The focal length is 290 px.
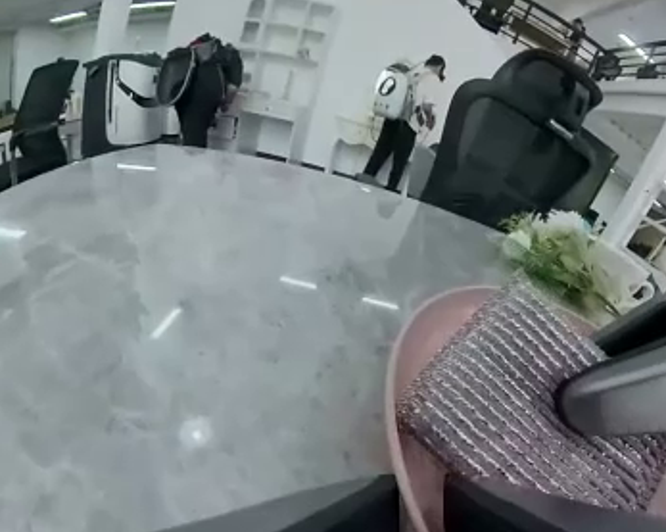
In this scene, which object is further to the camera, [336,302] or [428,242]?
[428,242]

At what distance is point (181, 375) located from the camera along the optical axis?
0.132 meters

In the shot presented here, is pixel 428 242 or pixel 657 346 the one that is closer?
pixel 657 346

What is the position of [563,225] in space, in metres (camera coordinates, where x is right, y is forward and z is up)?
(0.324, 0.341, 0.076)

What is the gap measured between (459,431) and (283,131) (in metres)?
3.663

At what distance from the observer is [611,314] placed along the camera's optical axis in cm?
28.0

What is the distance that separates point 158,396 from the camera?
0.394ft

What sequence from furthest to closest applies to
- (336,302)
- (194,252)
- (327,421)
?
(194,252), (336,302), (327,421)

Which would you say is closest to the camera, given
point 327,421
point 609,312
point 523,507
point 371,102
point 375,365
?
point 523,507

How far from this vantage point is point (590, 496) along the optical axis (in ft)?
0.186

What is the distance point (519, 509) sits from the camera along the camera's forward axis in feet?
0.161

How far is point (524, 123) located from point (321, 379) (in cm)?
77.5

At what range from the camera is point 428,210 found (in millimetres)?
497

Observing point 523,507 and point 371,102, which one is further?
point 371,102

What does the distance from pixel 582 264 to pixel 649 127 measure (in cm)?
443.0

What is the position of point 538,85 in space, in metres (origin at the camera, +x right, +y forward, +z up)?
(0.453, 0.562, 0.474)

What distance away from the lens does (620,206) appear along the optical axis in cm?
228.3

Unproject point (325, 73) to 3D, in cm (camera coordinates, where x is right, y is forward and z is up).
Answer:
(-17.3, 306.0, 207.2)

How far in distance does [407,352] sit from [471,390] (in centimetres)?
4.7

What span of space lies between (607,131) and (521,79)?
4.717 m

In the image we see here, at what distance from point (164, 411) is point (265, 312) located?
0.271 ft

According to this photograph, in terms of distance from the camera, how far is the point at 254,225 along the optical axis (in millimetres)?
290

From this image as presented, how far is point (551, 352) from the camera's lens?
0.305ft
